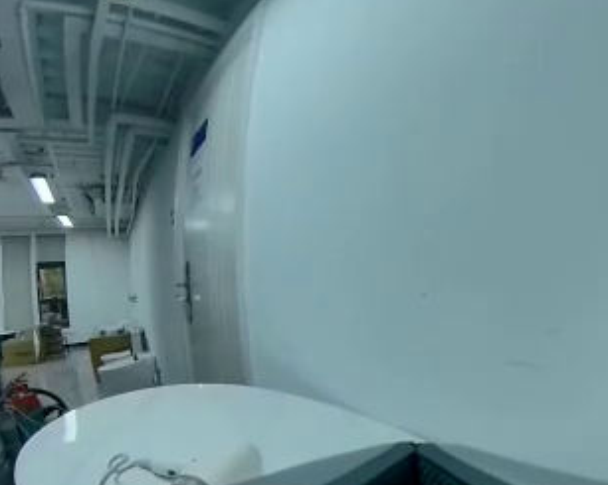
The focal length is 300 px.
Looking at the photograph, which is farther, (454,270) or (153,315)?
(153,315)

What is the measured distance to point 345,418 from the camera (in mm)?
515

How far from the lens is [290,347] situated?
74.9cm

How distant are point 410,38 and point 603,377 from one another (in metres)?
0.618

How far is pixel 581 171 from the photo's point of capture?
0.816 ft

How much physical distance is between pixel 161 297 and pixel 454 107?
8.510ft

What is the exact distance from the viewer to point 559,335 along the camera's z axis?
9.87 inches

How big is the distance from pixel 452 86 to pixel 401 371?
472 mm

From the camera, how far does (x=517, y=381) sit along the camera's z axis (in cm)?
28.6

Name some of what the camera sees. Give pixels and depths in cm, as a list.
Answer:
- dryer (202, 472): 29.8 cm

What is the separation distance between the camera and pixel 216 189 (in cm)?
126.3

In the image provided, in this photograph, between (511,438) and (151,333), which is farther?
(151,333)

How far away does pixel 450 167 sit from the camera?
15.83 inches

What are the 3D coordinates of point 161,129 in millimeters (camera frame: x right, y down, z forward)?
(-1072, -830, 2279)

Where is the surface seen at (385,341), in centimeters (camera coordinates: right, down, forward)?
(13.4, 17.1, 48.6)

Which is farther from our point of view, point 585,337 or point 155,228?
point 155,228

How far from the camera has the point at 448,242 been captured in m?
0.396

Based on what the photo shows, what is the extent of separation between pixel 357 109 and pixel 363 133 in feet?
0.196
